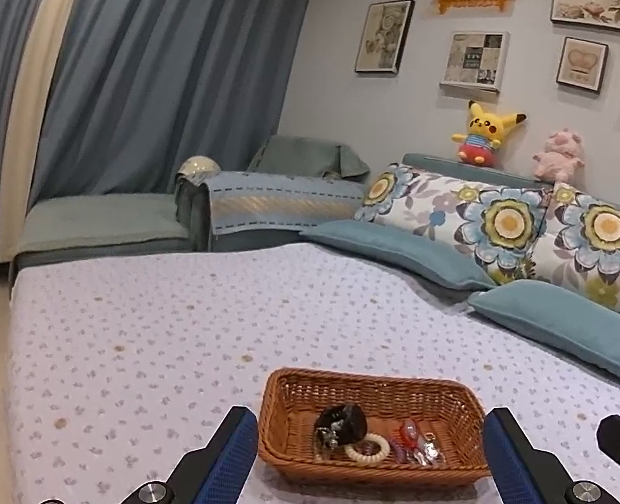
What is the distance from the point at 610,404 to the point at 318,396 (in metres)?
0.597

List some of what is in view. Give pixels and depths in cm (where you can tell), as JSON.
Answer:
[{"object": "pale beaded ring", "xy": [367, 451]}, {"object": "bed", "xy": [141, 332], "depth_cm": 66.5}]

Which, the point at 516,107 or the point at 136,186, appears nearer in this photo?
the point at 516,107

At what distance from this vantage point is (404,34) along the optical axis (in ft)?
5.859

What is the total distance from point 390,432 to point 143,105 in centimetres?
228.1

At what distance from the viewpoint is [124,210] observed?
5.526 ft

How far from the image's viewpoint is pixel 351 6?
2101 mm

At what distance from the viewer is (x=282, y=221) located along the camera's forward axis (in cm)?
140.6

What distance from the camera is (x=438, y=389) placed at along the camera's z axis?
20.55 inches

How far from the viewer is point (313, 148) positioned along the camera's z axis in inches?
85.75

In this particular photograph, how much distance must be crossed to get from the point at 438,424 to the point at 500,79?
4.840 ft

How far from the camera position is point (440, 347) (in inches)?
30.99

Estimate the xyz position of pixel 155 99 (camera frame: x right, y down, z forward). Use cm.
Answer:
(-95.6, -94.1, 213.1)

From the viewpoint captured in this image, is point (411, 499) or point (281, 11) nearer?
point (411, 499)

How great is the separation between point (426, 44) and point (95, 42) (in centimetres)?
176.2

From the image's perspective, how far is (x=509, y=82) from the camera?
1379mm

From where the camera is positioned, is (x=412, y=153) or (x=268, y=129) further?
(x=268, y=129)

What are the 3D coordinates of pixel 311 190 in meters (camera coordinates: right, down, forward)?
(0.004, -0.244, 1.537)
